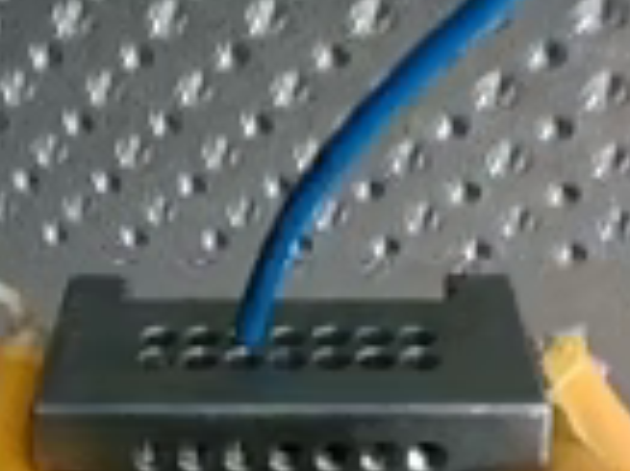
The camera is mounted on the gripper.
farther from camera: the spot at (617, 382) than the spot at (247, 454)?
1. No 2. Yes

2.

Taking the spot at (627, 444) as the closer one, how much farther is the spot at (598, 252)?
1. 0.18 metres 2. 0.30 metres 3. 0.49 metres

1.

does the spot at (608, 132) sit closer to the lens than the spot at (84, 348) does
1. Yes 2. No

2.

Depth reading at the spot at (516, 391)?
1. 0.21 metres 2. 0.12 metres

2.

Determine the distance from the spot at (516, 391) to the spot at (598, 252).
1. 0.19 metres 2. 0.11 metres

1.

